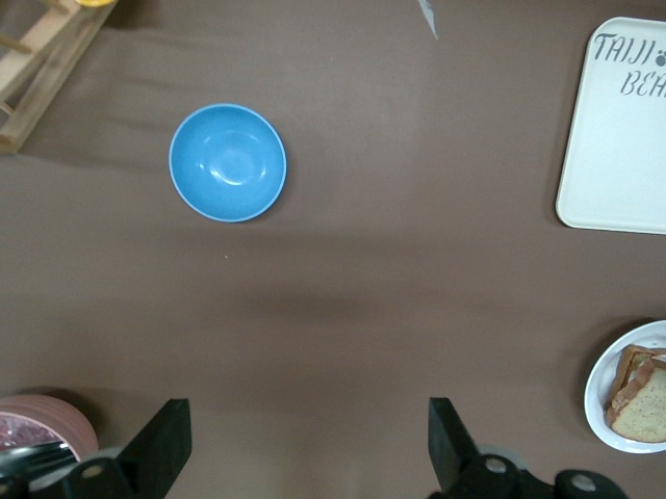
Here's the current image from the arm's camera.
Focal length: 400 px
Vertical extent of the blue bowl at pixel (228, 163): 1.8 in.
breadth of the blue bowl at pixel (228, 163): 5.2 in.
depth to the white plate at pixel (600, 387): 23.7 in.
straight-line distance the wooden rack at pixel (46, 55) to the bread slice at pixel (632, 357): 33.3 in.
